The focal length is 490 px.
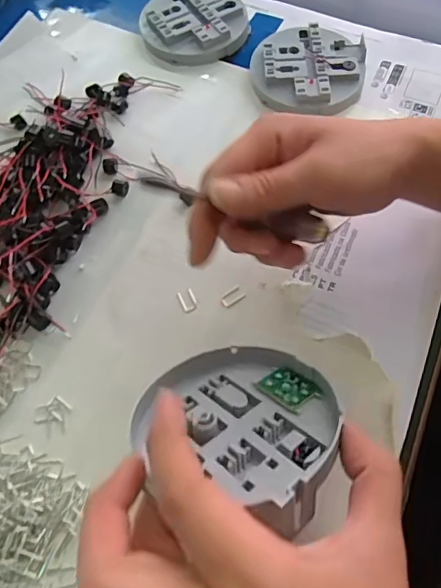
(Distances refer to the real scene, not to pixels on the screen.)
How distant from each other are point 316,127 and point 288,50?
0.661ft

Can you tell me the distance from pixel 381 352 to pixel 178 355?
0.13 meters

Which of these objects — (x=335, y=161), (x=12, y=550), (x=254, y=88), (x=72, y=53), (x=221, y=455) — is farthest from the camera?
(x=72, y=53)

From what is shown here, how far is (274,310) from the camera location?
13.51 inches

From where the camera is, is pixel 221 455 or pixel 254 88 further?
pixel 254 88

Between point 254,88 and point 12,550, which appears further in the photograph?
point 254,88

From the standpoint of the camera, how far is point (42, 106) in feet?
1.39

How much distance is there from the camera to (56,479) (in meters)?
0.33

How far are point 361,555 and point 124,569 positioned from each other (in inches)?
3.56

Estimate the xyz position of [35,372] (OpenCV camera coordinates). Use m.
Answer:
(-0.112, 0.044, 0.353)

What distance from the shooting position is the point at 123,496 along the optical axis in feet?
0.77

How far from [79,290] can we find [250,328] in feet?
0.40

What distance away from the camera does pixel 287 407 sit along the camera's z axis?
11.26 inches

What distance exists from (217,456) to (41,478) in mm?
117

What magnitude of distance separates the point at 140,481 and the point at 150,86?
321 mm

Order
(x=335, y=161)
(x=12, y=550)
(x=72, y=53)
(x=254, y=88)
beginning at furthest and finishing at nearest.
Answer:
(x=72, y=53) > (x=254, y=88) > (x=12, y=550) > (x=335, y=161)

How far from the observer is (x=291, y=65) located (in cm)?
39.7

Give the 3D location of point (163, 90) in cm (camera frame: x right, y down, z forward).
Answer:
(-5.1, -18.1, 42.6)

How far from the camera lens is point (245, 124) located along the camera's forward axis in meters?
0.40

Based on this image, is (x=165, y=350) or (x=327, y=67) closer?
(x=165, y=350)

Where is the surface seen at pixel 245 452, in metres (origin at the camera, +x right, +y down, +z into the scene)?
(0.015, 0.074, 0.266)

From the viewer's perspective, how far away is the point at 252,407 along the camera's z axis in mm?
290

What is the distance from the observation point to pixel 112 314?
1.181 feet
